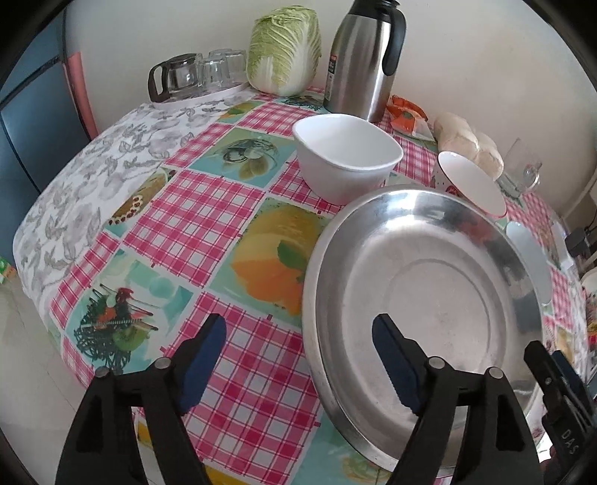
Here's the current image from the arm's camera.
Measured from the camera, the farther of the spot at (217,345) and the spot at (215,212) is the spot at (215,212).
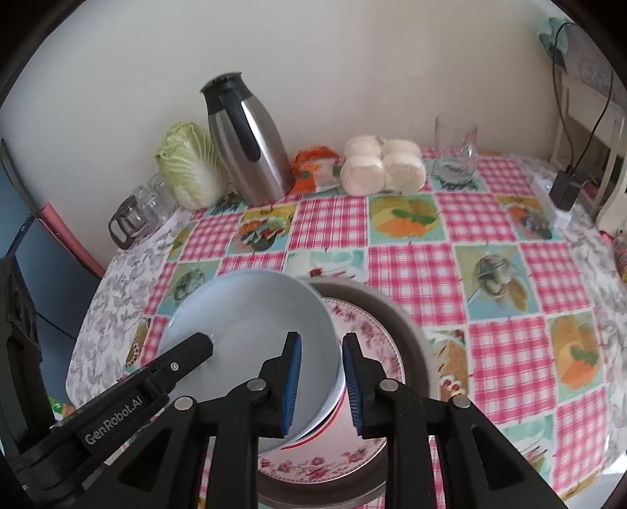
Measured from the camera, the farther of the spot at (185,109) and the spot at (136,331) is the spot at (185,109).
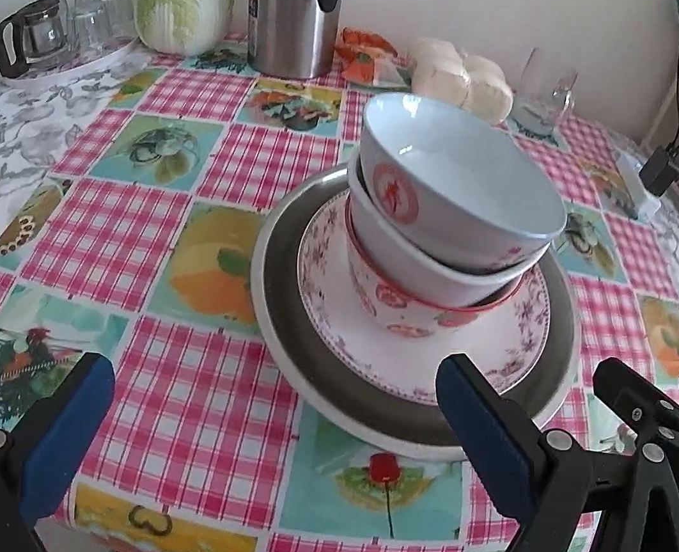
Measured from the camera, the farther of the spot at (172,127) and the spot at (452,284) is the spot at (172,127).
